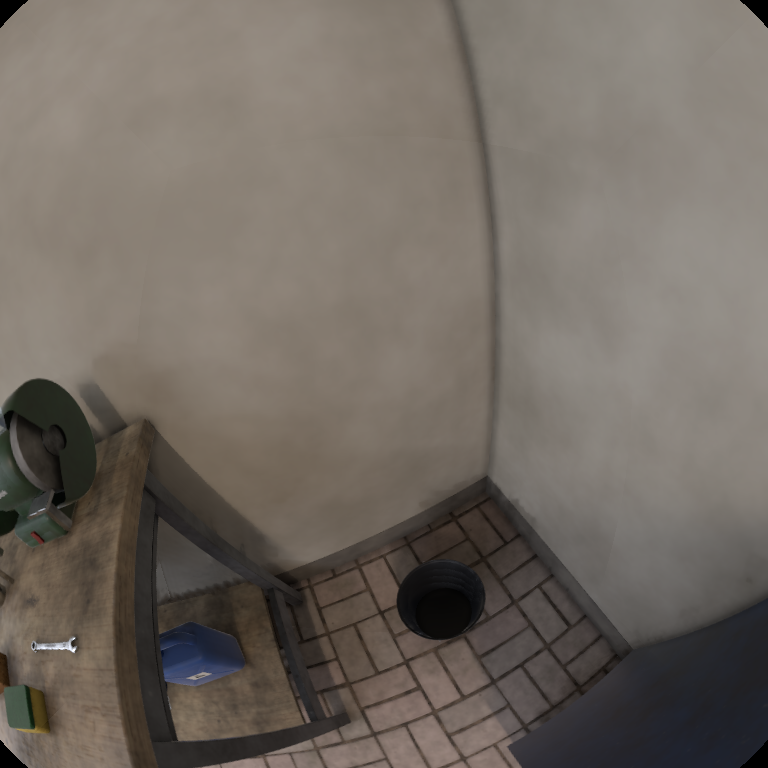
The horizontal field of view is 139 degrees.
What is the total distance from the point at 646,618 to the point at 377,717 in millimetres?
837

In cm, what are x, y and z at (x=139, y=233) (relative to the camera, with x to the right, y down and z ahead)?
(-37.5, -23.1, 34.3)

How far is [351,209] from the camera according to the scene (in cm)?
47.1

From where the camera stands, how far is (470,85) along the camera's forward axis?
0.397 metres

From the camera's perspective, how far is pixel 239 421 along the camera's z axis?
592 millimetres

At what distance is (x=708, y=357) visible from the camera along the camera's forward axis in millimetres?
262

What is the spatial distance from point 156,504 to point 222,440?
0.205 meters

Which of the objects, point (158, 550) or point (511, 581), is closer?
point (158, 550)

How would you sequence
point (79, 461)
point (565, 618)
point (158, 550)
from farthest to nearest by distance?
point (565, 618) → point (158, 550) → point (79, 461)

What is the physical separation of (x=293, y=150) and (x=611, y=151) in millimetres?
468

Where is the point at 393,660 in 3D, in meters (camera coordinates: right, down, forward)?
(0.031, 0.906, 0.755)

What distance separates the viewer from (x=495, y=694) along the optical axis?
0.591 meters

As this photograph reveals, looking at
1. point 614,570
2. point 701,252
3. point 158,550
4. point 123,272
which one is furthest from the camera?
point 158,550

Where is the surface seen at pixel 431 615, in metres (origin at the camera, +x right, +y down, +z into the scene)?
(0.161, 0.783, 0.861)

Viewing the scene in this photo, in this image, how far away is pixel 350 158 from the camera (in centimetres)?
42.1

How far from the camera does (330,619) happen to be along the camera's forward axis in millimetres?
901

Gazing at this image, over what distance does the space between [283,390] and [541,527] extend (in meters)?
0.884

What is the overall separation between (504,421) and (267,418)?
65.2cm

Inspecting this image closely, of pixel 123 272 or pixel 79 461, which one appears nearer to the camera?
pixel 79 461

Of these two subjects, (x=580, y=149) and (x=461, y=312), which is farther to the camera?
(x=461, y=312)

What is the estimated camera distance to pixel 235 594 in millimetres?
788

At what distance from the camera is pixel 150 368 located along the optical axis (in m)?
0.457

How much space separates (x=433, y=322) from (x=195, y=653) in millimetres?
992
